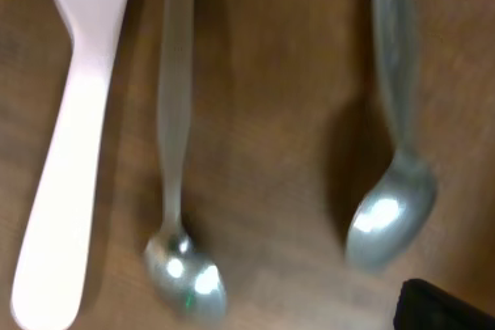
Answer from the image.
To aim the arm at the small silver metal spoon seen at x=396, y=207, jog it 60 millimeters to the right and 2 millimeters up.
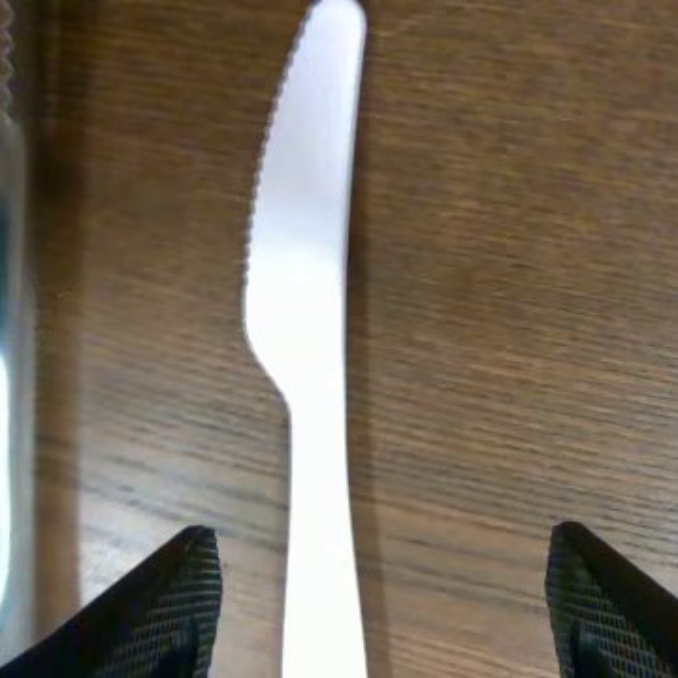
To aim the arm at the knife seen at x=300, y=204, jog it 18 millimeters to the left and 41 millimeters up.
